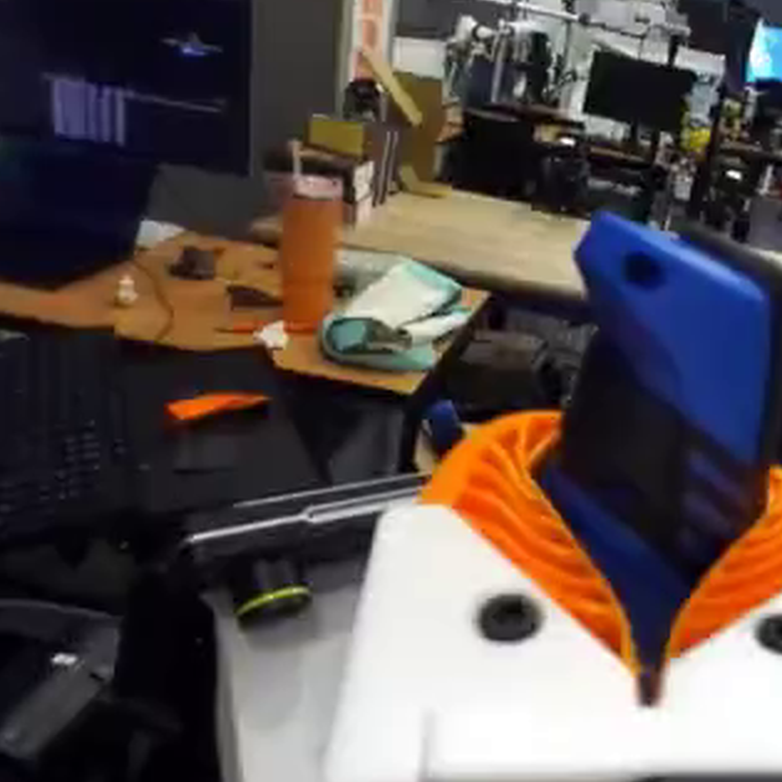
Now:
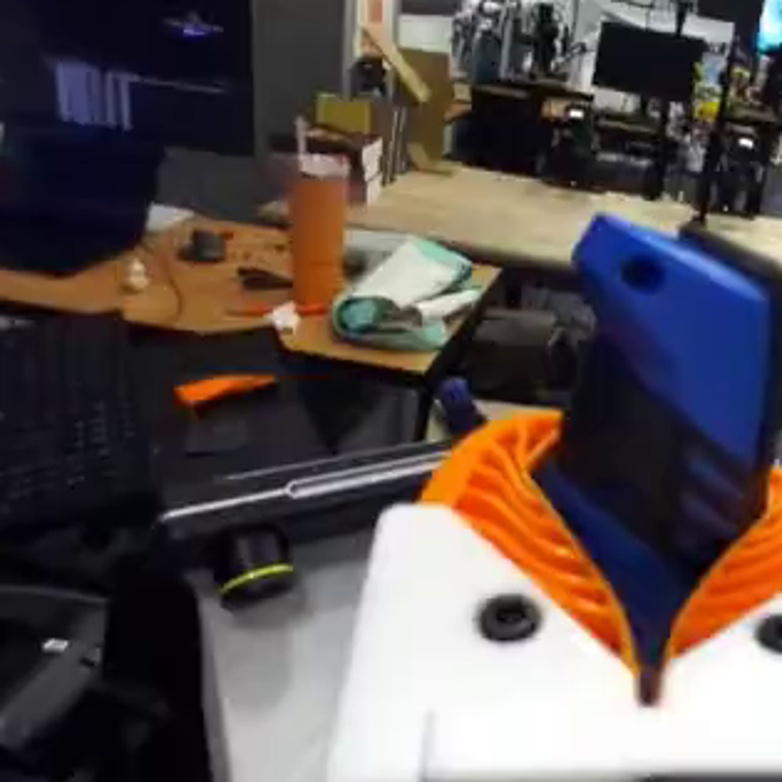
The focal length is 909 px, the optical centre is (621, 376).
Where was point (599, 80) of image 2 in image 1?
[590, 108]
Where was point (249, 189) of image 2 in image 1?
[240, 207]
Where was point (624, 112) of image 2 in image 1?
[614, 141]
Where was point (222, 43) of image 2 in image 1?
[220, 63]
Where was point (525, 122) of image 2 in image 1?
[515, 148]
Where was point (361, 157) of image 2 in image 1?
[352, 178]
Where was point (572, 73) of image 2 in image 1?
[563, 100]
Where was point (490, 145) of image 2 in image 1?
[480, 169]
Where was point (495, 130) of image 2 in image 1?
[485, 154]
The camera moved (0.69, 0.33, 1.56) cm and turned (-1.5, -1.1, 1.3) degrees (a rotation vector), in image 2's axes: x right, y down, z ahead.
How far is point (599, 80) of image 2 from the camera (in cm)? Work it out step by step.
Same point in image 1: (590, 108)
Lens distortion: small
Corrected for the turn = (590, 108) rotated by (1.5, 1.1, -1.3) degrees = (601, 83)
Disparity in y = 83 - 80 = 3 px, too small to triangulate
Depth by eye ≈ 435.4 cm
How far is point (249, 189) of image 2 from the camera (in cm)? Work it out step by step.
Same point in image 1: (240, 207)
Lens distortion: small
Corrected for the turn = (240, 207) rotated by (1.5, 1.1, -1.3) degrees = (255, 192)
Disparity in x = 255 - 249 = 6 px, too small to triangulate
Depth by eye ≈ 220.4 cm
